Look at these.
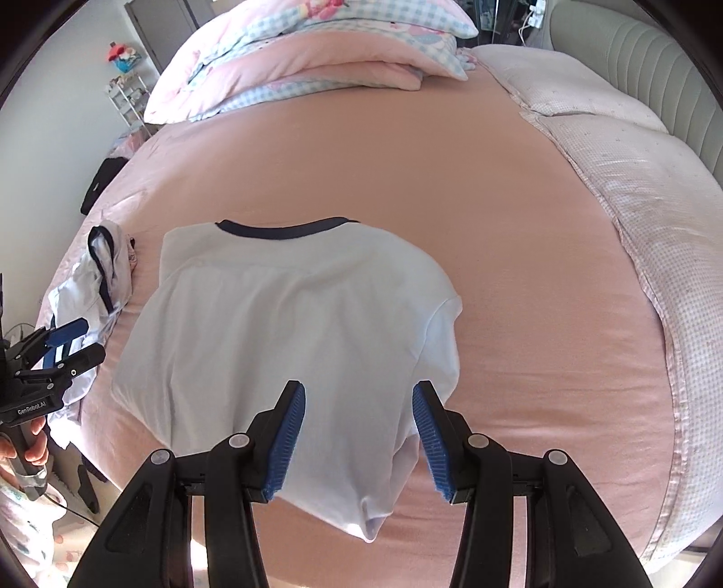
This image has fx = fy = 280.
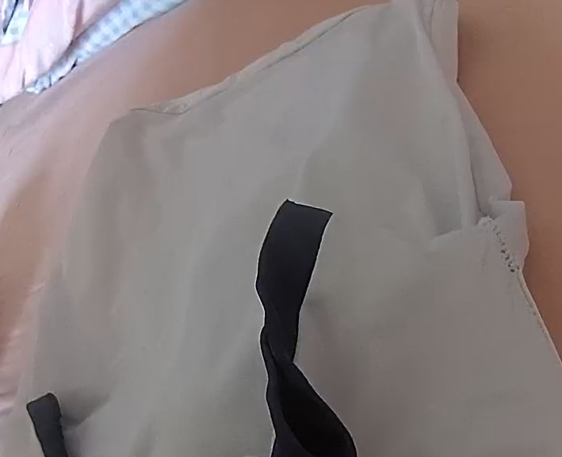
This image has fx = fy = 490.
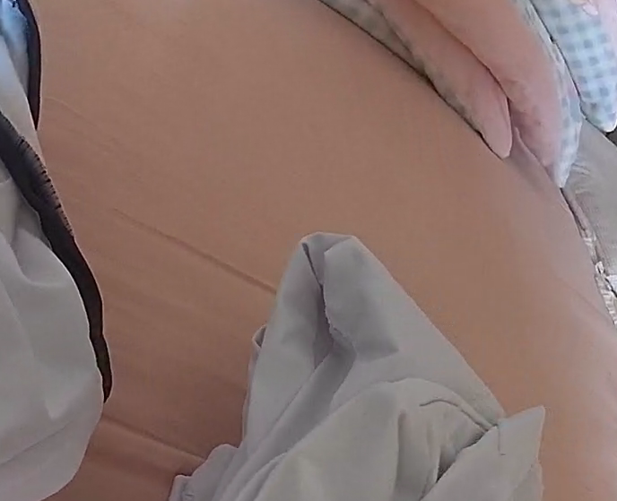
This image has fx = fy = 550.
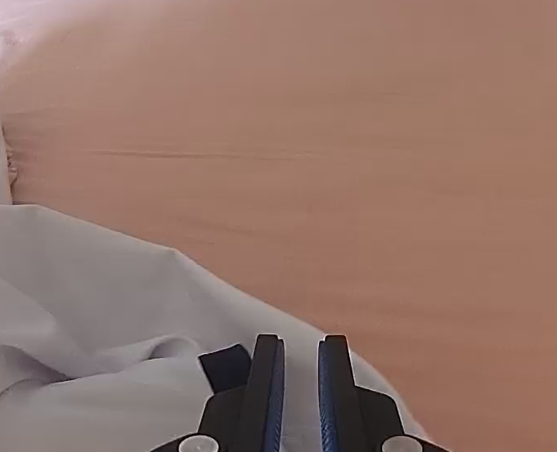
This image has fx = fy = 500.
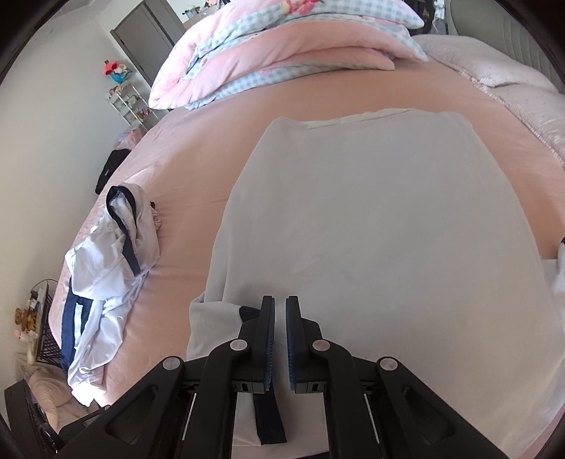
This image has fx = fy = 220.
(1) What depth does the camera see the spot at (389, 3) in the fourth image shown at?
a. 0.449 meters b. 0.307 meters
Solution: a. 0.449 meters
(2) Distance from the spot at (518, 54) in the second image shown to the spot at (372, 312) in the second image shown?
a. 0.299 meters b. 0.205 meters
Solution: b. 0.205 meters
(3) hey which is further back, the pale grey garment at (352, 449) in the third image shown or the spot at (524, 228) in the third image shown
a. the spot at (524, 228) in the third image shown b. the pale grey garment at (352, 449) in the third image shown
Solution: a. the spot at (524, 228) in the third image shown
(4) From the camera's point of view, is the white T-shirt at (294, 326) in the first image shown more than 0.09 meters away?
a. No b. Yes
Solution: b. Yes
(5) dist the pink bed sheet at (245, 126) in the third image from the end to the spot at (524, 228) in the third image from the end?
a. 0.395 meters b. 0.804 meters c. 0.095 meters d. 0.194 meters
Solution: a. 0.395 meters
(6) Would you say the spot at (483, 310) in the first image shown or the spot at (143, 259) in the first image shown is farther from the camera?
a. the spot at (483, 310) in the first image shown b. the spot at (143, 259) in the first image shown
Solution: b. the spot at (143, 259) in the first image shown
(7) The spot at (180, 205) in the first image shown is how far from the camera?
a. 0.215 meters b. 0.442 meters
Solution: b. 0.442 meters
